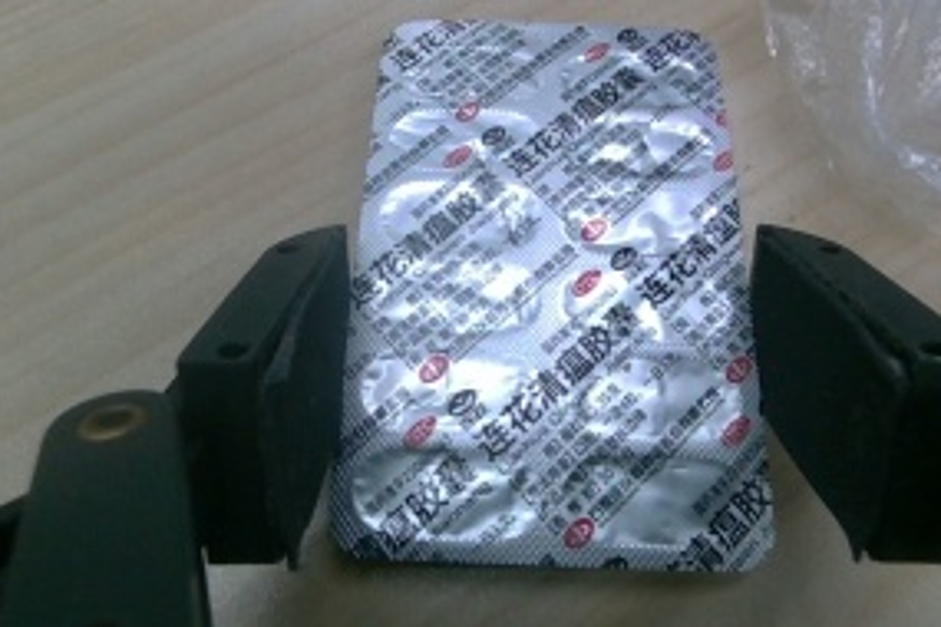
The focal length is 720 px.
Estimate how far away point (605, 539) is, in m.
0.080
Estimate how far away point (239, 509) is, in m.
0.067
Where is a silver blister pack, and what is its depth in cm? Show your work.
Position in the image: (559, 292)
Opposite edges: (353, 288), (745, 302)
Span in the image = √((745 - 353)² + (302 - 288)²) = 392 px
Actual span ≈ 4.9 cm
Distance = focal length × actual span / span in the image = 720 × 4.9 / 392 = 9.0 cm
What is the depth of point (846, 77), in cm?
10.9
